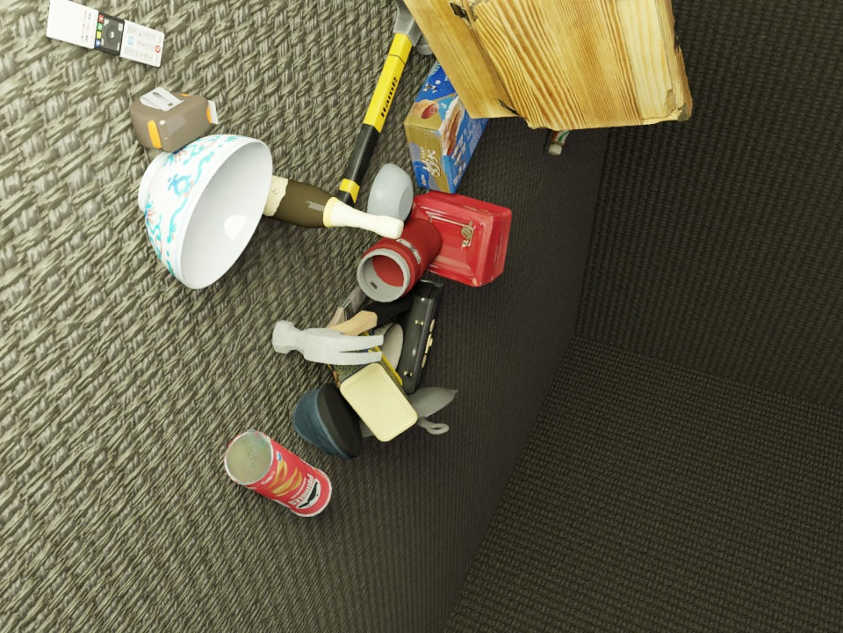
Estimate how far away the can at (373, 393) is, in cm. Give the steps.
Edges: (360, 368), (401, 434)
True span parallel to the image plane ≈ 11.2 cm
Span in the image = √((401 - 360)² + (434 - 368)²) = 78 px
Focal length ≈ 810 px
Distance from the camera = focal length × true span / span in the image = 810 × 11.2 / 78 = 116.3 cm
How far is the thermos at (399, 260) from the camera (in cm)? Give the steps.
Edges: (365, 294), (433, 226)
True span parallel to the image plane ≈ 14.8 cm
Span in the image = √((433 - 365)² + (294 - 226)²) = 96 px
Distance from the camera = focal length × true span / span in the image = 810 × 14.8 / 96 = 124.9 cm
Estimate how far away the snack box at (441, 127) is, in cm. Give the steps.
Edges: (436, 61), (453, 192)
True span parallel to the image plane ≈ 21.4 cm
Span in the image = √((453 - 436)² + (192 - 61)²) = 132 px
Distance from the camera = focal length × true span / span in the image = 810 × 21.4 / 132 = 131.3 cm
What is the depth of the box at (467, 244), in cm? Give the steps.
Edges: (411, 216), (512, 216)
True span parallel to the image plane ≈ 16.8 cm
Span in the image = 512 - 411 = 101 px
Distance from the camera = focal length × true span / span in the image = 810 × 16.8 / 101 = 134.7 cm
